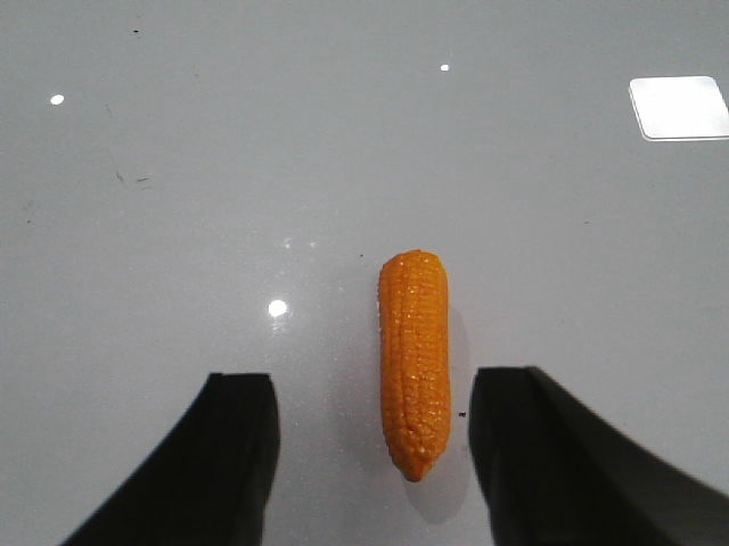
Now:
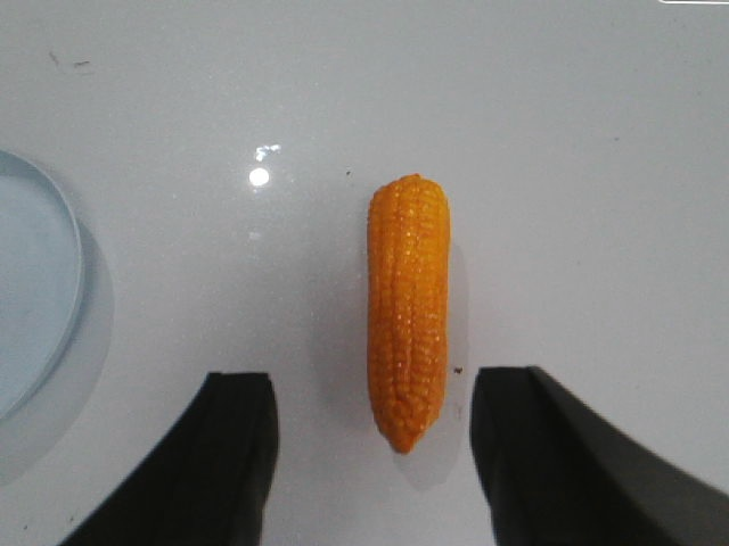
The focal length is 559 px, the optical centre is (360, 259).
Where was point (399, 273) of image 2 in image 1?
[405, 323]
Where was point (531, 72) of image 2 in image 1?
[508, 176]
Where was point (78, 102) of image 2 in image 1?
[137, 209]
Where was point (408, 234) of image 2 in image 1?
[412, 292]
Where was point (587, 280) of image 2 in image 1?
[569, 337]
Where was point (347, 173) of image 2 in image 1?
[360, 256]
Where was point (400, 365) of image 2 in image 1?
[409, 399]
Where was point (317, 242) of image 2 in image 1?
[335, 312]
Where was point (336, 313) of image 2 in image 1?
[352, 369]
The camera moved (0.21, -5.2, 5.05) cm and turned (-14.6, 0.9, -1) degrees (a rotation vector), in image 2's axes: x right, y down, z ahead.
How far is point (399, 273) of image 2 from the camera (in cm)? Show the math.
Same point in image 1: (405, 323)
Lens distortion: small
Corrected for the turn = (405, 323) rotated by (14.6, -0.9, 1) degrees = (396, 180)
Disparity in y = 180 − 273 = -93 px
Pixels from centre = 180 − 259 = -79 px
Depth = (focal length × move down − pixels from centre × move ahead) / disparity = (559 × (-5.2) − (-79) × 5.05) / (-93) = (-2906.8 − (-398.95)) / (-93) = -2507.85 / (-93) = 27.0 cm
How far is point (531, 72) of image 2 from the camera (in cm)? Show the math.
Same point in image 1: (508, 176)
Lens distortion: small
Corrected for the turn = (508, 176) rotated by (14.6, -0.9, 1) degrees = (512, 25)
Disparity in y = 25 − 72 = -47 px
Pixels from centre = 25 − 259 = -234 px
Depth = (focal length × move down − pixels from centre × move ahead) / disparity = (559 × (-5.2) − (-234) × 5.05) / (-47) = (-2906.8 − (-1181.7)) / (-47) = -1725.1 / (-47) = 36.7 cm
